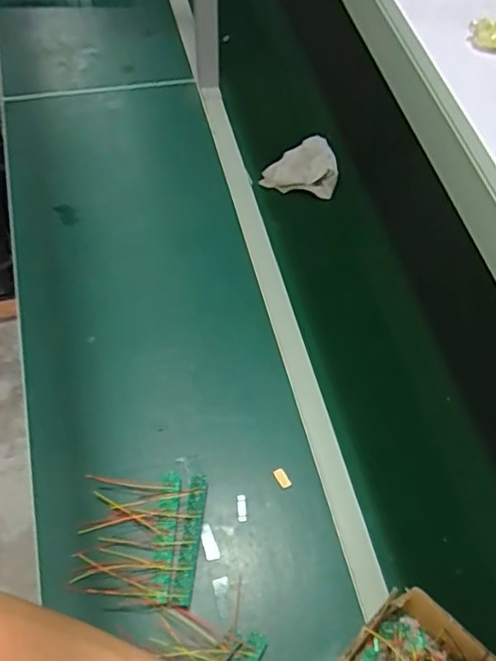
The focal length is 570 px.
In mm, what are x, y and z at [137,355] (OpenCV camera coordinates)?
(-178, 44, 934)

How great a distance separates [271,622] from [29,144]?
1.02 m

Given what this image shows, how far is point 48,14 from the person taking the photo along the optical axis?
151.4 cm

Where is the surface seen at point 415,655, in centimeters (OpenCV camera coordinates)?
(17.9, 34.8, 56.0)

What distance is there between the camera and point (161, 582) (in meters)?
0.71

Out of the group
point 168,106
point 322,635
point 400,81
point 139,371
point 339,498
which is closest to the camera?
point 400,81

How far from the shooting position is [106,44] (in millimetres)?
1497

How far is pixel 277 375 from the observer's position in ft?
3.02

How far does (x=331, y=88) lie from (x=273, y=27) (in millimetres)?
259

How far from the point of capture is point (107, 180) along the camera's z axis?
44.98 inches

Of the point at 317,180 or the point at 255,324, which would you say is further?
the point at 317,180

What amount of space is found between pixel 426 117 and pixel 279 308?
586mm

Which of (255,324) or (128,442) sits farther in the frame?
(255,324)

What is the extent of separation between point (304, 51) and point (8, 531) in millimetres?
1360

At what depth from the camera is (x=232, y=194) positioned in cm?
116.3

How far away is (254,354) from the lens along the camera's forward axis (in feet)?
3.09

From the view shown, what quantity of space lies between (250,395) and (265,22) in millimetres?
938

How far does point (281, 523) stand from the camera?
2.543 feet

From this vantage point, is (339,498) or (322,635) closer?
(322,635)

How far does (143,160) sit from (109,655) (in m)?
0.99

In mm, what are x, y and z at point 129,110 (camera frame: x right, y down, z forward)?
(-245, -453, 1285)

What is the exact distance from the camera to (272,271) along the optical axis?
1078mm

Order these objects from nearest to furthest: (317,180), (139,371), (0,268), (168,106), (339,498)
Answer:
(339,498)
(139,371)
(317,180)
(168,106)
(0,268)
